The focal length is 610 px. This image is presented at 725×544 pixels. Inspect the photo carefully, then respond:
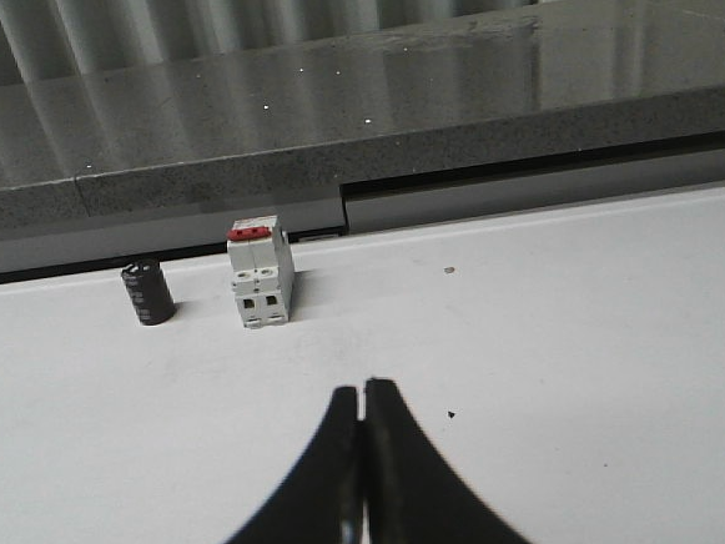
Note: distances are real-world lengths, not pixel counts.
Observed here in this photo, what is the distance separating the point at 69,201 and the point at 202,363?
217 millimetres

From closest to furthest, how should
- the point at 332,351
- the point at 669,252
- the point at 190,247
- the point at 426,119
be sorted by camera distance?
the point at 332,351
the point at 669,252
the point at 426,119
the point at 190,247

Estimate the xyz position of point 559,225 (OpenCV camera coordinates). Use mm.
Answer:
(174, -41, 545)

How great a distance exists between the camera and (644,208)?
547mm

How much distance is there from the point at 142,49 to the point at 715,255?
90.4cm

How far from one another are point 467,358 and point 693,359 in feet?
0.438

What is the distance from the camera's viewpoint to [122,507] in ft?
1.114

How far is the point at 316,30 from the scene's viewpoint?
100.4 centimetres

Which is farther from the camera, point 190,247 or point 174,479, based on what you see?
point 190,247

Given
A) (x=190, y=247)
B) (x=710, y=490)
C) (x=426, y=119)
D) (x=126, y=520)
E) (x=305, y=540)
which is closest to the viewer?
(x=305, y=540)

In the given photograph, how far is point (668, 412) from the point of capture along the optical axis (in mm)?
341

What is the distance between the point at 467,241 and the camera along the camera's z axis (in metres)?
0.543

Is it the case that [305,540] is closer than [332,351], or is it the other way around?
[305,540]

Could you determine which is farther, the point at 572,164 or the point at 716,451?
the point at 572,164

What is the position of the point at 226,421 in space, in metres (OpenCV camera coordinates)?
(-0.085, 0.094, 0.388)

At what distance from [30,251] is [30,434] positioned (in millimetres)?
252

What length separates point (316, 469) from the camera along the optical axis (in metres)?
0.083

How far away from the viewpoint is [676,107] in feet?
1.675

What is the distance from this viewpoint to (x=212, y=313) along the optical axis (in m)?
0.503

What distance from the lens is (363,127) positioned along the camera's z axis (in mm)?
545

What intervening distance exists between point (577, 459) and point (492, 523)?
278 millimetres

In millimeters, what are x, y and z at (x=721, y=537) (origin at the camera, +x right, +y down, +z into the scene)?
(158, 116, 274)

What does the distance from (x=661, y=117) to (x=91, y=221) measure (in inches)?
20.15
